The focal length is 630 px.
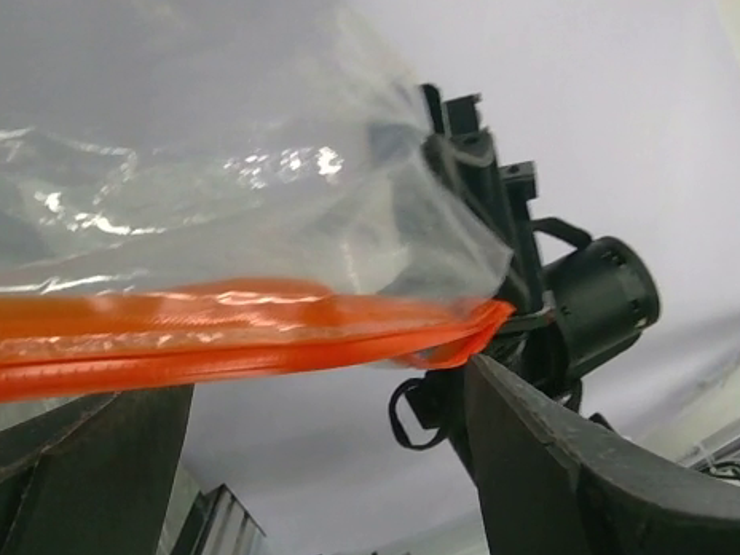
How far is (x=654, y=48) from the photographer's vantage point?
77.7cm

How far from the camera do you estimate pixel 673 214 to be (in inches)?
32.28

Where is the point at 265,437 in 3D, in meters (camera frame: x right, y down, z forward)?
(-0.135, 0.207, 0.797)

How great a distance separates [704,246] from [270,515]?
0.677 meters

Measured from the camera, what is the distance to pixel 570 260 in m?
0.342

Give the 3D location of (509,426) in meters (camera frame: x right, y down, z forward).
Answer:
(0.027, 0.029, 0.119)

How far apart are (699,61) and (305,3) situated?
489 millimetres

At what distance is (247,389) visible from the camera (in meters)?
0.783

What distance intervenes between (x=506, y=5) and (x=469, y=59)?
75mm

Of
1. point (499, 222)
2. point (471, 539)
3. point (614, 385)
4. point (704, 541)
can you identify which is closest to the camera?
point (704, 541)

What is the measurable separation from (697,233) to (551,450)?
33.00 inches

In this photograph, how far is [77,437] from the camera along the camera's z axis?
0.093 m

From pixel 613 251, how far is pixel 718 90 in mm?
594

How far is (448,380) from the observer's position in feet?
1.069

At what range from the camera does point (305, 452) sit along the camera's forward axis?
0.803 metres

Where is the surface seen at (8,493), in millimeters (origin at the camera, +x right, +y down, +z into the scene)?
(-45, 27, 75)

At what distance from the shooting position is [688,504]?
6.8cm

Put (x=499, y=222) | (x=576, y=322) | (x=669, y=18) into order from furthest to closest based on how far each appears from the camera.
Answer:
1. (x=669, y=18)
2. (x=576, y=322)
3. (x=499, y=222)

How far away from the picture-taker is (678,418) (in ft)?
2.914

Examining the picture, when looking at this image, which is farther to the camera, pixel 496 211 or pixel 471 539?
pixel 471 539

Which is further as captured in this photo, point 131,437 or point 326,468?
point 326,468

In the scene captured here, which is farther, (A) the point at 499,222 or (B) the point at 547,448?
(A) the point at 499,222

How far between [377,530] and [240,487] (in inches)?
7.60
